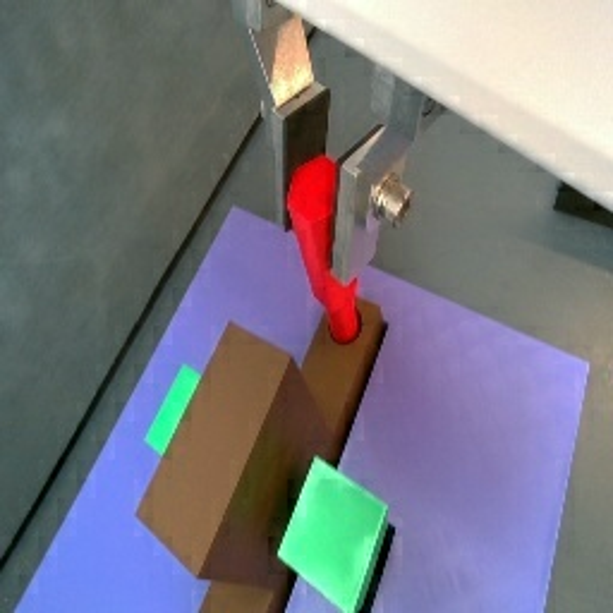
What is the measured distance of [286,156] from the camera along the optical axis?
0.14 meters

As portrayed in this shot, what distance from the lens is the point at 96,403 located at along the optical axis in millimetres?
306

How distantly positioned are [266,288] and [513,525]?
16.3 centimetres

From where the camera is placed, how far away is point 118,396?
30.4 cm

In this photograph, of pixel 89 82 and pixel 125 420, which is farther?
pixel 89 82

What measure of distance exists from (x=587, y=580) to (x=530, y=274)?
0.14 metres

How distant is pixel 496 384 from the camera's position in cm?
19.2

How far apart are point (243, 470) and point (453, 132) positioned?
0.30 meters

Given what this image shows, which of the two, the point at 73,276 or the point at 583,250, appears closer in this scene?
the point at 583,250

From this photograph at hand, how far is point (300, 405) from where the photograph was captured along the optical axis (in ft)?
0.48

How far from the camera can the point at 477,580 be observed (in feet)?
0.54

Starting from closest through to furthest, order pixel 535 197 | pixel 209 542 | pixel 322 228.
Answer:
pixel 209 542, pixel 322 228, pixel 535 197

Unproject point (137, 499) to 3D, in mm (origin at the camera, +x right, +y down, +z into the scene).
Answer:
(-91, 81, 211)

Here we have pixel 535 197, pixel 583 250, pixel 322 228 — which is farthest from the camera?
pixel 535 197

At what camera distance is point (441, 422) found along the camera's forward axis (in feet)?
0.63

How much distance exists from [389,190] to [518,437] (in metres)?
0.12

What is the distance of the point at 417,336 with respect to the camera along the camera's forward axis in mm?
210

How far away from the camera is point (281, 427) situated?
0.14 metres

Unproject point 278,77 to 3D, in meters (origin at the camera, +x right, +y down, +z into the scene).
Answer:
(-0.007, -0.062, 0.132)

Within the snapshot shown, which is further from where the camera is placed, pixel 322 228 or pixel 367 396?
pixel 367 396

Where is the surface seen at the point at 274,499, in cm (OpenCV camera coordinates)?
(-1.0, 5.6, 14.7)

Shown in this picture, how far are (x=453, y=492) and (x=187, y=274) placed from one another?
0.25 meters

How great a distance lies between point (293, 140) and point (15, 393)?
26.3 cm
